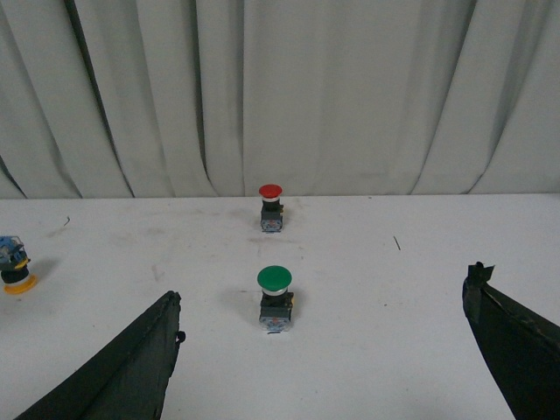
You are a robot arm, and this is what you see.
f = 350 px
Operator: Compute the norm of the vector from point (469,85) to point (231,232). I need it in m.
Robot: 0.458 metres
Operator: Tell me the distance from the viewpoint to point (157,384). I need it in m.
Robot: Somewhere near 0.087 metres.
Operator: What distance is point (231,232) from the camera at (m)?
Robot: Depth: 0.607 metres.
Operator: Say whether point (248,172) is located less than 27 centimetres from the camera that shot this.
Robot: no
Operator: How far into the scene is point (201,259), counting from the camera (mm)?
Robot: About 544 millimetres.
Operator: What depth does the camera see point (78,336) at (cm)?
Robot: The depth is 42.0 centimetres.
